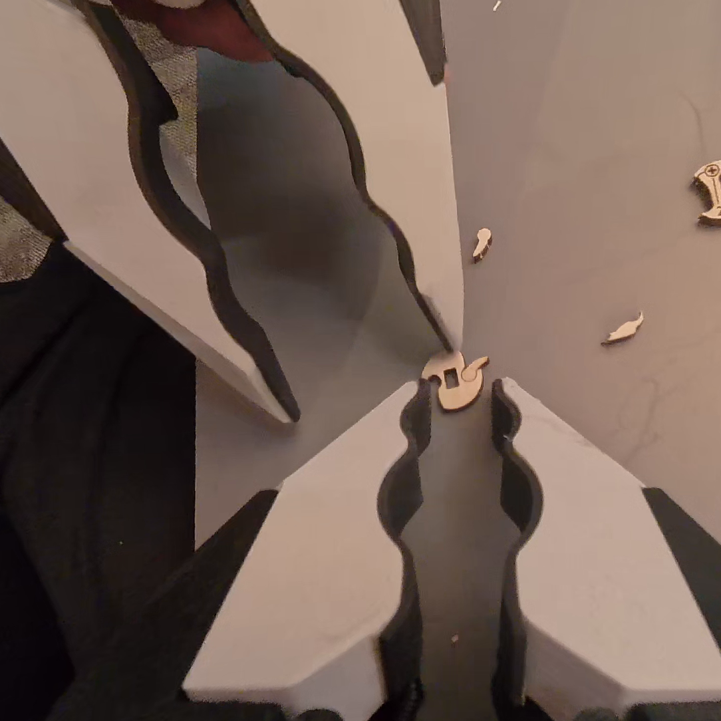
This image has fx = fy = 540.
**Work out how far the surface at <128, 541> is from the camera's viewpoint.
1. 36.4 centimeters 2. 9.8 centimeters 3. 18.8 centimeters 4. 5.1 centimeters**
3

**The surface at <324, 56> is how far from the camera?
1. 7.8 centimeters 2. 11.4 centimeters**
2

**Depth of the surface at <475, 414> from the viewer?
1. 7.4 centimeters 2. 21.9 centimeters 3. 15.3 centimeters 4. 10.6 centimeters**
3

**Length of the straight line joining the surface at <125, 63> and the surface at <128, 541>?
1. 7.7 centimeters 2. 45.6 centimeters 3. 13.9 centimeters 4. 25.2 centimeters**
3

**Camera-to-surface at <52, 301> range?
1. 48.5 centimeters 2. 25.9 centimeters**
2

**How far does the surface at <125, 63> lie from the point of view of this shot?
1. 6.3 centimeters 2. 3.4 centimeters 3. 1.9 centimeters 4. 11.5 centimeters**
4

